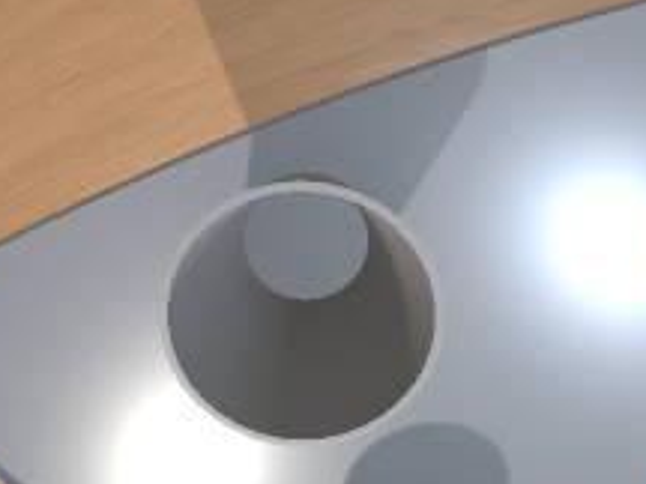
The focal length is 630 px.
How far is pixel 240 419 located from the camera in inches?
8.16

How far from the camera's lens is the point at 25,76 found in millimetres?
959

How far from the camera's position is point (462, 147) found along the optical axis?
28.5 cm

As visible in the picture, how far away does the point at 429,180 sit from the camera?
0.289 meters

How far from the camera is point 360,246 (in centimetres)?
29.3

